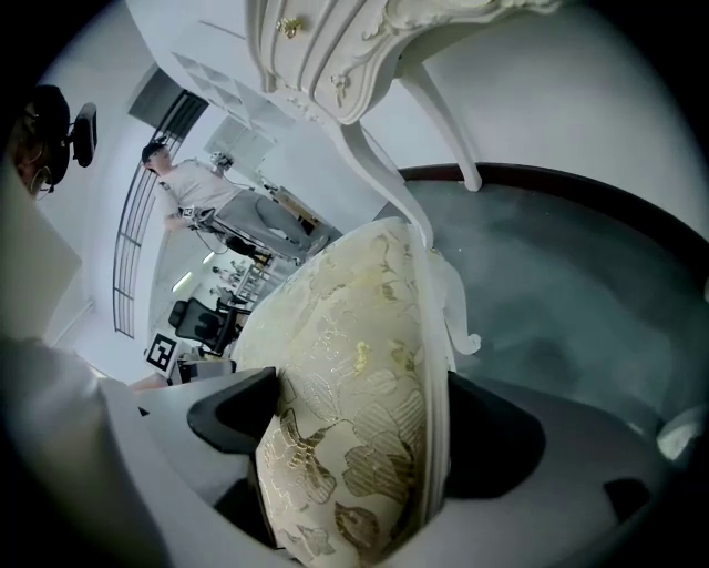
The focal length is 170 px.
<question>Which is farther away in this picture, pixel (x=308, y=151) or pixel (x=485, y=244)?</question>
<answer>My answer is pixel (x=308, y=151).</answer>
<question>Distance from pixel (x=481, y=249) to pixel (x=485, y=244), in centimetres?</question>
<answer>Estimated: 2.2 centimetres.</answer>
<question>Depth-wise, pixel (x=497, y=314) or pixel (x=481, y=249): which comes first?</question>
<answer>Pixel (x=497, y=314), by the look of it.</answer>
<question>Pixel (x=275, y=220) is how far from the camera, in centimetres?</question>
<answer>Maybe 124.7 centimetres.</answer>
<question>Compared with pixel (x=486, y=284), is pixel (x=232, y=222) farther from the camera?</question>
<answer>yes</answer>
